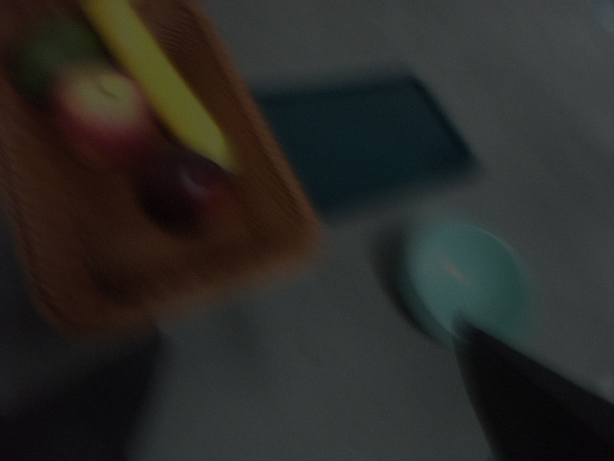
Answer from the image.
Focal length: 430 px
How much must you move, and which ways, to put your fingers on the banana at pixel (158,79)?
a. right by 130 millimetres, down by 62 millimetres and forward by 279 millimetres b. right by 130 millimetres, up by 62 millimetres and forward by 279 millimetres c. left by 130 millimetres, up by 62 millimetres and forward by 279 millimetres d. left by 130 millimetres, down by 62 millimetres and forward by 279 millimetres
c. left by 130 millimetres, up by 62 millimetres and forward by 279 millimetres
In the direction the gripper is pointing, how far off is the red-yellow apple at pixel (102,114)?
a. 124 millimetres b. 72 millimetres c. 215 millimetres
c. 215 millimetres
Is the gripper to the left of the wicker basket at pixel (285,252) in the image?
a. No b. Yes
a. No
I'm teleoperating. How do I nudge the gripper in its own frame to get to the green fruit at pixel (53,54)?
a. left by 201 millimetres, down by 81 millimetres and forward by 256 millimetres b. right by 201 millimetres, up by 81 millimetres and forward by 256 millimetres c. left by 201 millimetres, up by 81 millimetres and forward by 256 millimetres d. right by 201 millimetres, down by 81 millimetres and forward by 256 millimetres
c. left by 201 millimetres, up by 81 millimetres and forward by 256 millimetres
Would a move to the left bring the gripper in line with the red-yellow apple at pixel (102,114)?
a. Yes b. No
a. Yes
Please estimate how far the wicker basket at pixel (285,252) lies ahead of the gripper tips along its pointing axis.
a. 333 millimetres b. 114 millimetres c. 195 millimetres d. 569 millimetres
c. 195 millimetres
